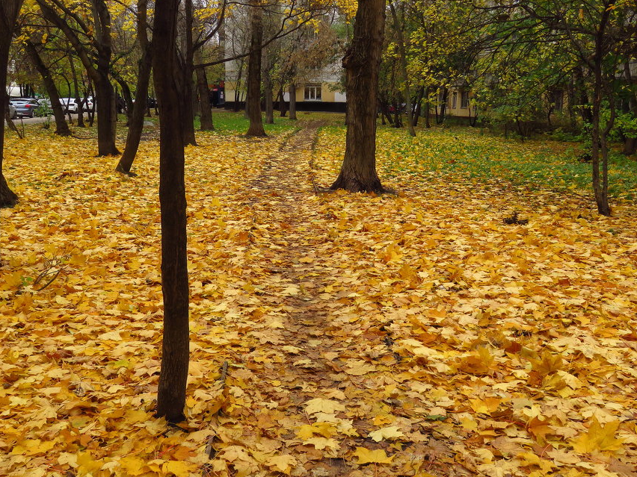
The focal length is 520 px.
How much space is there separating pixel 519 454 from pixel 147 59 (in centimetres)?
1124

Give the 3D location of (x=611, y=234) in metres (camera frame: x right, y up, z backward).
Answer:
(4.44, 0.07, -8.07)

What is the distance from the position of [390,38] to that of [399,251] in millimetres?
28847

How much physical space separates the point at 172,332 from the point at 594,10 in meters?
13.6

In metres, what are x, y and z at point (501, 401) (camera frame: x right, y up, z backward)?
(1.20, -1.07, -3.50)

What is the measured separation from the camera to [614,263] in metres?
6.42

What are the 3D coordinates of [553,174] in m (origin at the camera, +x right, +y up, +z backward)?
(6.44, 1.77, -14.51)

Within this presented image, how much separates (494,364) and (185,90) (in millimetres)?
2931

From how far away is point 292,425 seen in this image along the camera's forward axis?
3.38 metres

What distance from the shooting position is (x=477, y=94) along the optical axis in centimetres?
1791

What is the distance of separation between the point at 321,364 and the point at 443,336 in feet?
3.50

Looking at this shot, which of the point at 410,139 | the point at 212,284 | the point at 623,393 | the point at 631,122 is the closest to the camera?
the point at 623,393

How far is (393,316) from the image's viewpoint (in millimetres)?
4873

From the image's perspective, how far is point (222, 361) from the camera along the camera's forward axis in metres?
4.00

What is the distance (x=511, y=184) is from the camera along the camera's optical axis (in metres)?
12.7

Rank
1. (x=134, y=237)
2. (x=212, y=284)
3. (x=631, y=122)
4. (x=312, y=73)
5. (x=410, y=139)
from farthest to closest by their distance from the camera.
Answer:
(x=312, y=73) > (x=410, y=139) > (x=631, y=122) > (x=134, y=237) > (x=212, y=284)

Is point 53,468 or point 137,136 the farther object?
point 137,136

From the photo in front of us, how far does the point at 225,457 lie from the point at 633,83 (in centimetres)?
2502

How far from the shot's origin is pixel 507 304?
4.99 metres

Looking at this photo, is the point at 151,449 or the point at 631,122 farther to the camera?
the point at 631,122

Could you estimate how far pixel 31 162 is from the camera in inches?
519

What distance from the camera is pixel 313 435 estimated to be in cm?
326

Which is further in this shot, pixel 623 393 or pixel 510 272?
pixel 510 272
